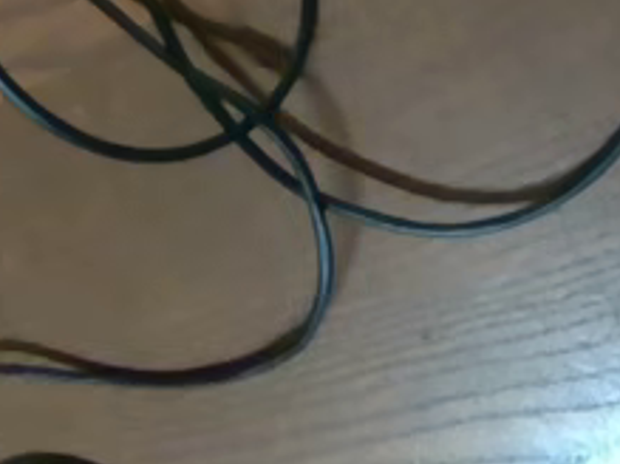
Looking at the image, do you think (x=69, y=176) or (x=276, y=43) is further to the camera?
(x=69, y=176)

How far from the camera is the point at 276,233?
31.6 cm

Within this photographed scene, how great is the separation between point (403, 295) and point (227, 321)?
6.7cm

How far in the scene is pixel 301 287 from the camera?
12.43 inches

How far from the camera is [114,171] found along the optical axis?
33.9 centimetres

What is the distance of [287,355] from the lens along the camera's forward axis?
0.320 m

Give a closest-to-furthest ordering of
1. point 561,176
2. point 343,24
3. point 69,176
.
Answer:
point 561,176, point 343,24, point 69,176

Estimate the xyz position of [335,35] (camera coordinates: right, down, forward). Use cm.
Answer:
(0.9, -6.2, 29.3)

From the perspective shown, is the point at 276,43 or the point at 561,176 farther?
the point at 276,43

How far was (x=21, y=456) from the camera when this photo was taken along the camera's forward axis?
386 millimetres

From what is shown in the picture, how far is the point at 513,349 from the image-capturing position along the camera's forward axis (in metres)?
0.287

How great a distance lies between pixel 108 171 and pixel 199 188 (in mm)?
37

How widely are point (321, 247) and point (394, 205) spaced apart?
0.095ft

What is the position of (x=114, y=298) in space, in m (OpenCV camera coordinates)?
(-0.069, 0.025, 0.350)

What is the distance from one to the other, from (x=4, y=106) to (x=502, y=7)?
0.617 feet

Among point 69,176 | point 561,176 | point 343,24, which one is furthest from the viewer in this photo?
point 69,176

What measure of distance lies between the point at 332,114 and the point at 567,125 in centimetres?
7.6

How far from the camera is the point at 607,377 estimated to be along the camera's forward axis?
275 millimetres

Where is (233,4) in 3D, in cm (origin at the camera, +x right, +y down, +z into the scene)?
(-2.3, -7.4, 30.7)

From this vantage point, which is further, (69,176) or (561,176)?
(69,176)

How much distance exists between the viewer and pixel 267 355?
0.327m

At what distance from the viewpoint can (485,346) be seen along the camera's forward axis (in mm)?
291

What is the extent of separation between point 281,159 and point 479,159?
68 millimetres
